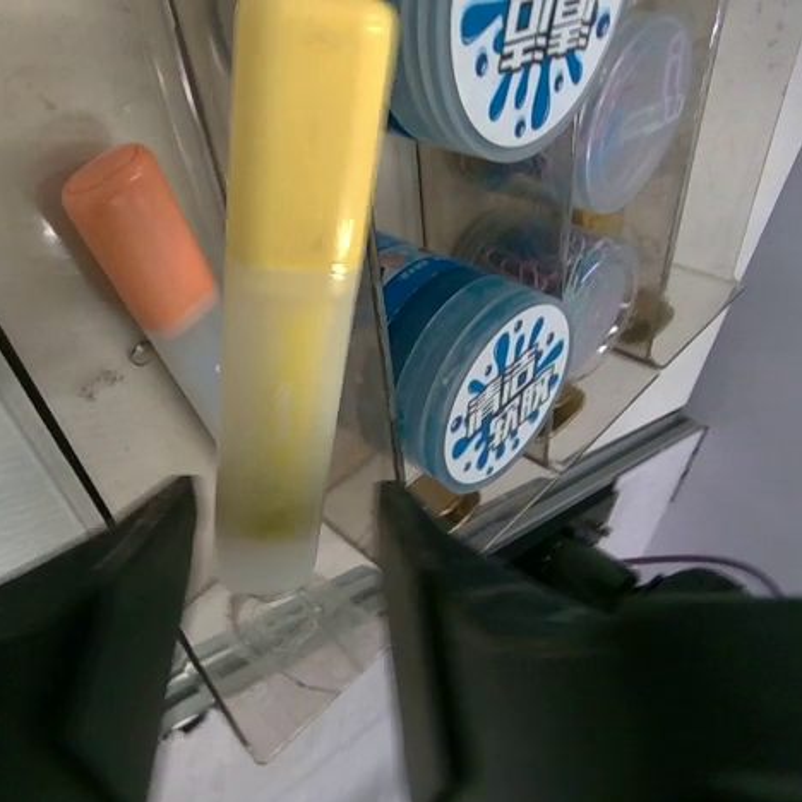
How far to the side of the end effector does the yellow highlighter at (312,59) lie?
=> right by 0.6 cm
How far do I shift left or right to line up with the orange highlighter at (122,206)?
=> left by 3.6 cm
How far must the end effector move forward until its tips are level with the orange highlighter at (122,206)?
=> 4.9 cm
